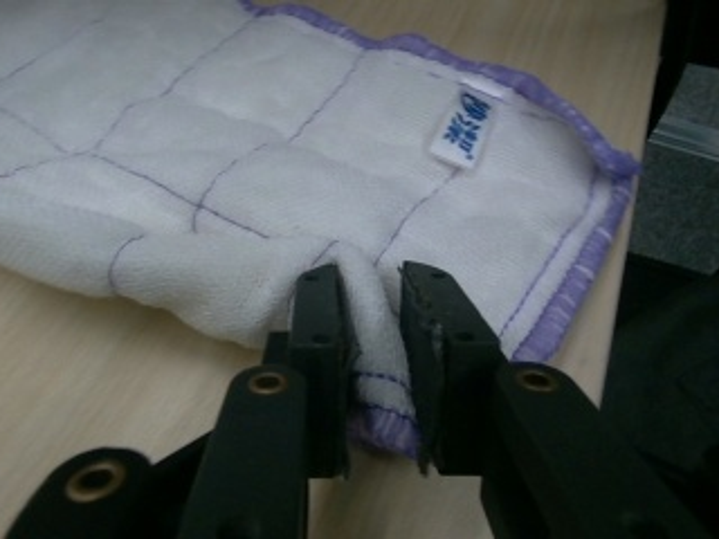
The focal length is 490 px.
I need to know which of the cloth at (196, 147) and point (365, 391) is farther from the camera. Out of the cloth at (196, 147) and point (365, 391), the one further from the camera is the cloth at (196, 147).
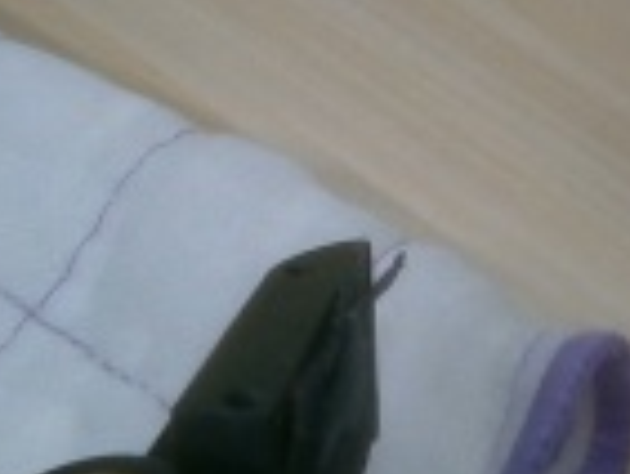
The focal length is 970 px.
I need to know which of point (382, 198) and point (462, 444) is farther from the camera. Out of point (382, 198) and point (462, 444), the one further from the camera is point (382, 198).
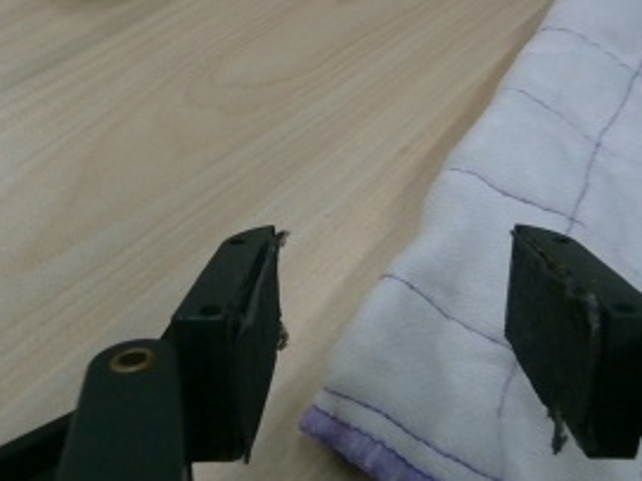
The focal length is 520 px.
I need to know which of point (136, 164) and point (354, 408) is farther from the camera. Out of point (136, 164) and point (354, 408), the one further from the camera is point (136, 164).
